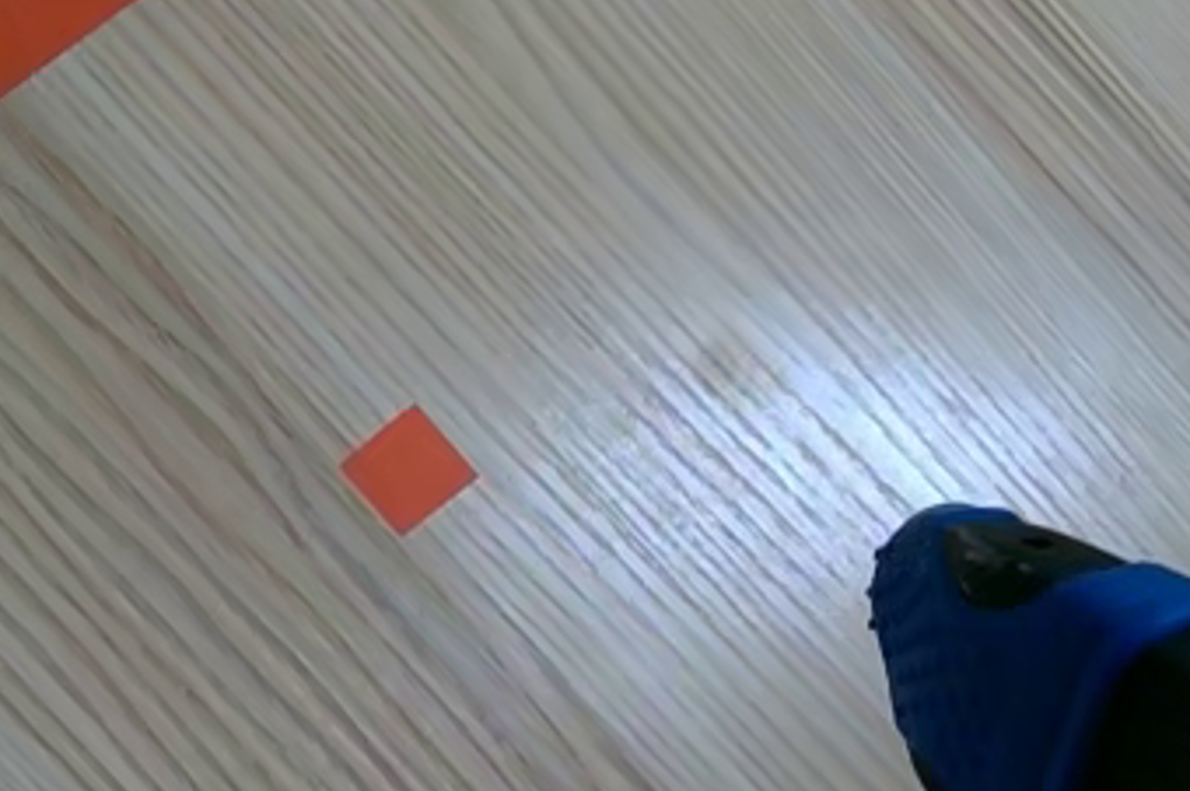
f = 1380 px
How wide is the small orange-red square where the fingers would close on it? ~0.8 inches.
